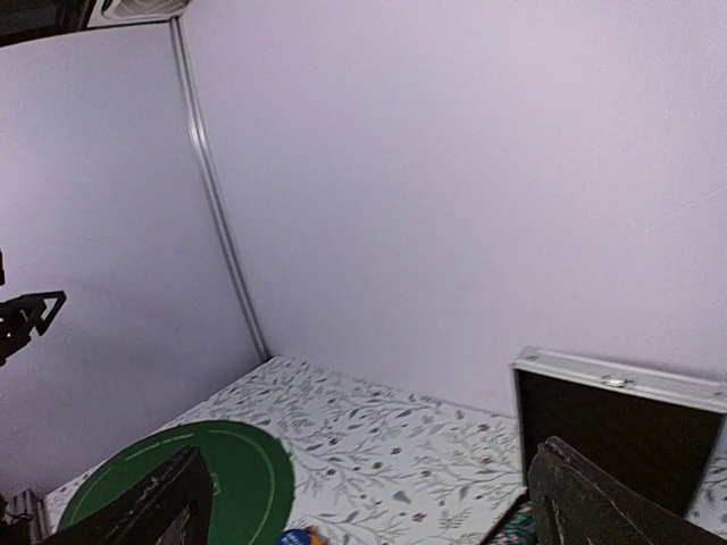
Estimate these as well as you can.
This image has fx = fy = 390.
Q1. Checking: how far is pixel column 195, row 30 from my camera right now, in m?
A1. 0.750 m

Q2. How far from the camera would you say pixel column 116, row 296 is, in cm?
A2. 74.4 cm

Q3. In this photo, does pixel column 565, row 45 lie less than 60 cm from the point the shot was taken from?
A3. Yes

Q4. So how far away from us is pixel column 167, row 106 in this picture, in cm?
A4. 80.8 cm

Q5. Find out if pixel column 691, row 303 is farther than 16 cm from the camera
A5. Yes

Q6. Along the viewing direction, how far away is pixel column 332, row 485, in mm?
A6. 525 mm

